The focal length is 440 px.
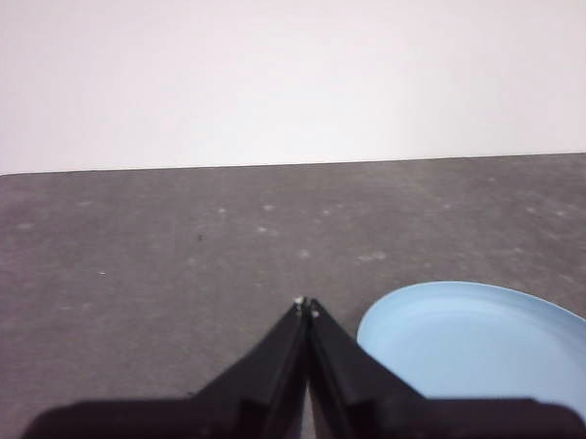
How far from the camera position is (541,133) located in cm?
88.3

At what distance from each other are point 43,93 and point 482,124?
2.525ft

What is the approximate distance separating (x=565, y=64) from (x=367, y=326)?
2.490 ft

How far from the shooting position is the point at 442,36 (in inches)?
30.29

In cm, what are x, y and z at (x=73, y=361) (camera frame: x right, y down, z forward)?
(-16.7, 10.8, 34.1)

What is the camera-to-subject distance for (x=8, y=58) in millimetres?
674

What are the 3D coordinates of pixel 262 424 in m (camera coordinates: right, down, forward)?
(-0.005, 0.032, 0.070)

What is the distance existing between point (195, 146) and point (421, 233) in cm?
42.3

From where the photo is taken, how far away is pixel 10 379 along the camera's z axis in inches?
12.73

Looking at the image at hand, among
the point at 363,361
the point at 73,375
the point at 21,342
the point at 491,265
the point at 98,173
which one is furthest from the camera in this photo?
the point at 98,173

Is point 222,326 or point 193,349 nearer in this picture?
point 193,349

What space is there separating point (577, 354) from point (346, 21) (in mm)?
603

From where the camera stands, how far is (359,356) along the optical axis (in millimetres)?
94

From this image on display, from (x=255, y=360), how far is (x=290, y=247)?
0.43 meters

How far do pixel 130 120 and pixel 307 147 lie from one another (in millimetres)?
303

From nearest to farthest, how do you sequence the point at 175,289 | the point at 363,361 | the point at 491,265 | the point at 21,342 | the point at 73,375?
the point at 363,361, the point at 73,375, the point at 21,342, the point at 175,289, the point at 491,265

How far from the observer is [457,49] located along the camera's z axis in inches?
30.80

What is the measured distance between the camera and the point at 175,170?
2.526 feet

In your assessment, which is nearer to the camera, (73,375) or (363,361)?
(363,361)

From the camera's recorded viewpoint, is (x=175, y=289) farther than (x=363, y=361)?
Yes

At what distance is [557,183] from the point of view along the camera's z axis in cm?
74.5

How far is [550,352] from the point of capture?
0.35 m

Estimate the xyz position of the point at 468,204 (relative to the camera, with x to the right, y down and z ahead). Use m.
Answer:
(0.262, -0.022, 0.650)
